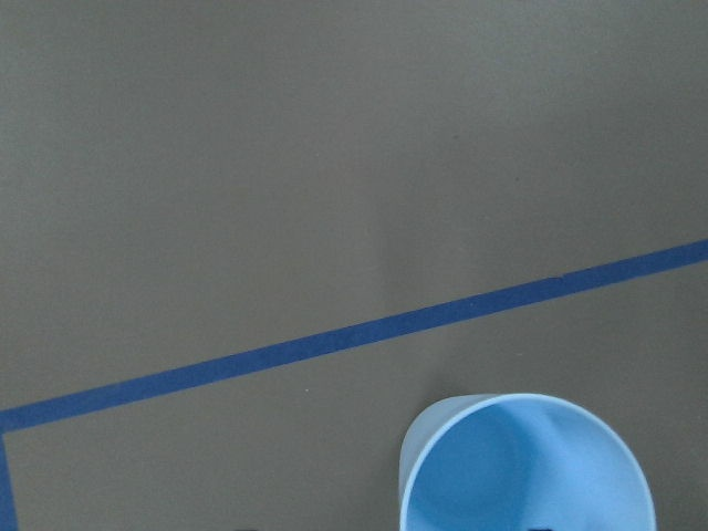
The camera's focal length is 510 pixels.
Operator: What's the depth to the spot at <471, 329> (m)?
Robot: I'd say 0.244m.
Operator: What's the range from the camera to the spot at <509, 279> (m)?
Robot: The depth is 0.247m.
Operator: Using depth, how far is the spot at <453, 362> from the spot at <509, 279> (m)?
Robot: Straight line: 0.048m.
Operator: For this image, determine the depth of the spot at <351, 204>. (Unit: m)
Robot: Looks like 0.248m.
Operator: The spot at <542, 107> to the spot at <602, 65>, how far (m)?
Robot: Roughly 0.039m.
